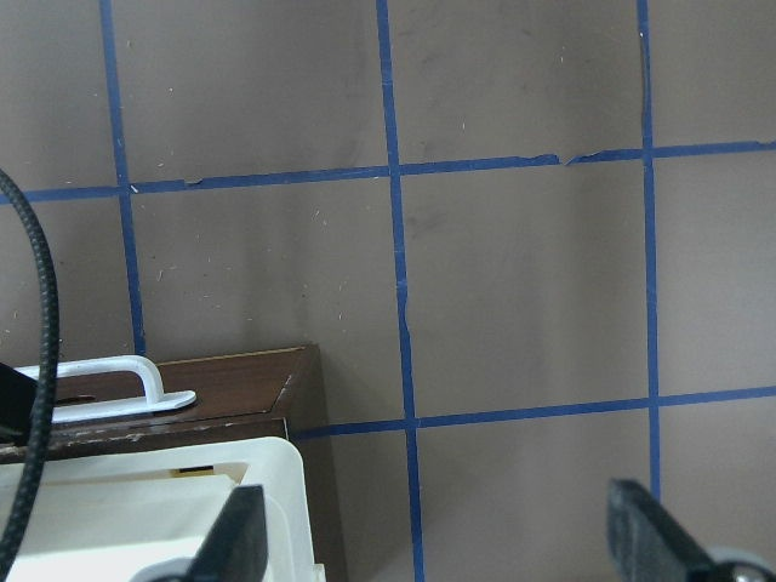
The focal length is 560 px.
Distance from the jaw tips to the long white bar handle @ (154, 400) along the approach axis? 0.202 meters
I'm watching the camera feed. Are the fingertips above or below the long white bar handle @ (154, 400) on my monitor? below
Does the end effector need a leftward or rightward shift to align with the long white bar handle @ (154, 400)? left
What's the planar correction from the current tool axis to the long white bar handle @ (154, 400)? left 0.167 meters, down 0.034 meters
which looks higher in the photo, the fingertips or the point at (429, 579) the fingertips
